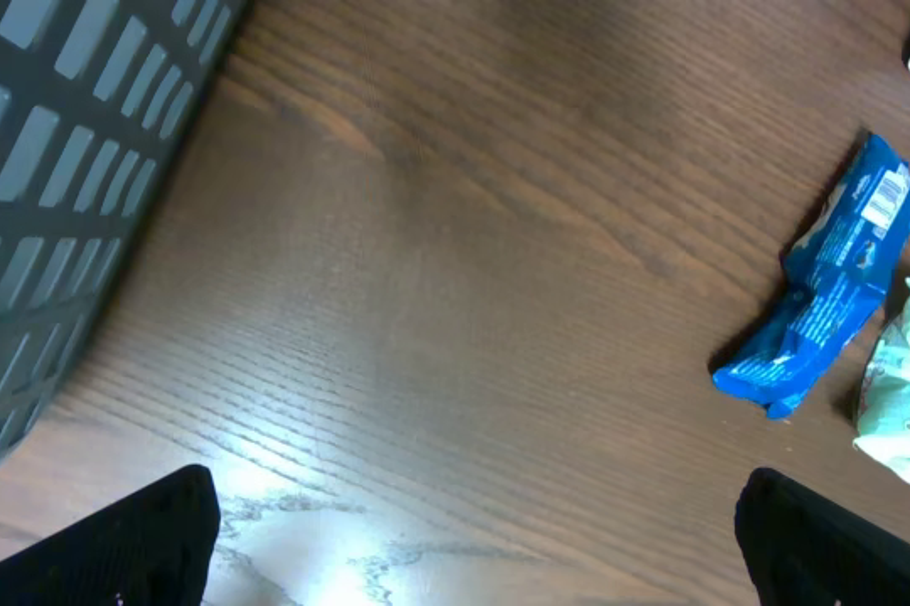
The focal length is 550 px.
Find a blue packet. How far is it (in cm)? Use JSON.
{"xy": [838, 263], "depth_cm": 30.0}
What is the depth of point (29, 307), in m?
0.199
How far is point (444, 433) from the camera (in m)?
0.305
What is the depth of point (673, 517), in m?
0.335
